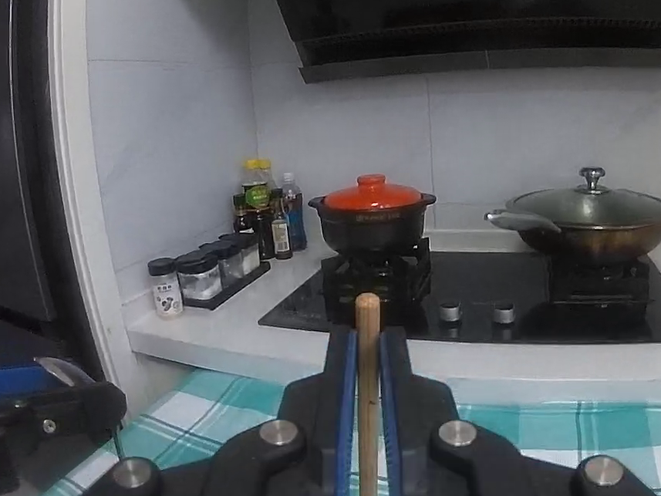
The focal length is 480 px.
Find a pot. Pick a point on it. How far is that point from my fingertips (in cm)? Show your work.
Where the fingertips would meet: pixel (368, 343), depth ≈ 12.9 cm
Pot: pixel (374, 217), depth ≈ 83.7 cm
Forward = object depth - fingertip depth = 83.7 - 12.9 = 70.8 cm
Right of the fingertips ≈ 1.7 cm
Down from the fingertips ≈ -2.9 cm
Straight-line distance = sqrt(forward^2 + right^2 + down^2) = sqrt(70.8^2 + 1.7^2 + (-2.9)^2) = 70.9 cm
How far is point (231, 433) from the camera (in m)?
0.577
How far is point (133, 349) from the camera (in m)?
0.792
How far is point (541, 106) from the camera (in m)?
1.013
